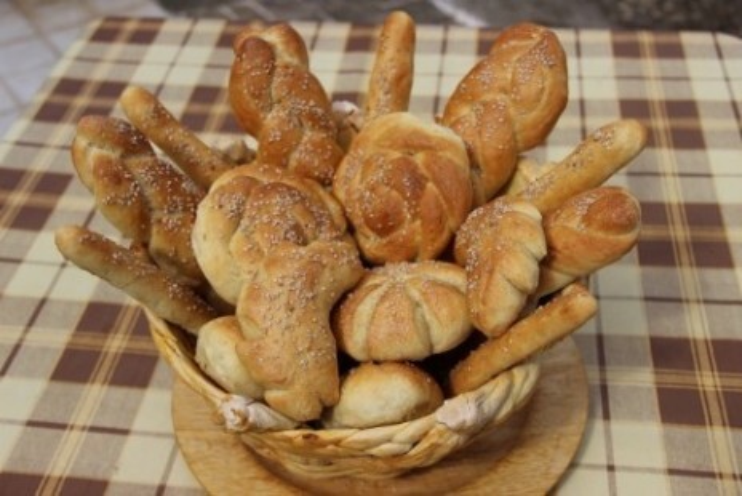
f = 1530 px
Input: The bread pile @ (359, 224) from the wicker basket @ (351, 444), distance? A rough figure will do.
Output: 169 mm.
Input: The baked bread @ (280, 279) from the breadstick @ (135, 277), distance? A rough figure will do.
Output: 98 mm.
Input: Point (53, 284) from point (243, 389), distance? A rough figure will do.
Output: 388 mm.
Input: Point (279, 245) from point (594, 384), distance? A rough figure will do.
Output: 327 mm.
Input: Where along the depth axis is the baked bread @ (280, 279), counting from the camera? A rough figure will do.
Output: 985 mm.
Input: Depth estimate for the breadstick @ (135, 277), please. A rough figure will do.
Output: 1004 mm.
